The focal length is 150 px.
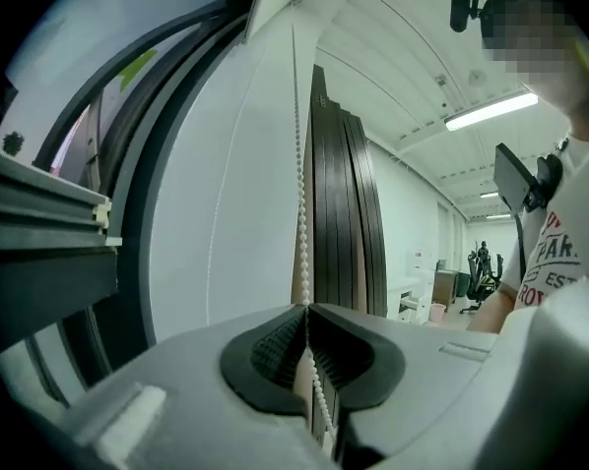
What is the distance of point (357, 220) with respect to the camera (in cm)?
52.6

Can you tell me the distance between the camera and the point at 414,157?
80.74 inches

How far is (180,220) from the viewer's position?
0.20 m

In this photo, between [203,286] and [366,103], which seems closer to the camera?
[203,286]

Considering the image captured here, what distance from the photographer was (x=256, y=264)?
24.5 centimetres

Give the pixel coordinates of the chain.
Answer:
(301,196)

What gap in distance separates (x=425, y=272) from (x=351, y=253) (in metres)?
2.12

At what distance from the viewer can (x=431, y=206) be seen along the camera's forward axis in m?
2.50

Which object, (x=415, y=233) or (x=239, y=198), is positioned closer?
(x=239, y=198)

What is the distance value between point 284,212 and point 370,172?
534 millimetres

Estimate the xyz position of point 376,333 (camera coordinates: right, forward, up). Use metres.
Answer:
(0.041, 0.061, -0.051)

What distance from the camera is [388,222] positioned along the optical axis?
6.140ft

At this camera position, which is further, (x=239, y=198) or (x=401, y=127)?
(x=401, y=127)

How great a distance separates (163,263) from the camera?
0.19 m

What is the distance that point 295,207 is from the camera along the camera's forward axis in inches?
10.85

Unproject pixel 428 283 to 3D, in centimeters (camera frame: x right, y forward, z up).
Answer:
(190.4, 160.8, -70.4)

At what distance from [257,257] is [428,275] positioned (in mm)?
2453

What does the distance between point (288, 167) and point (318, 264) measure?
229 millimetres
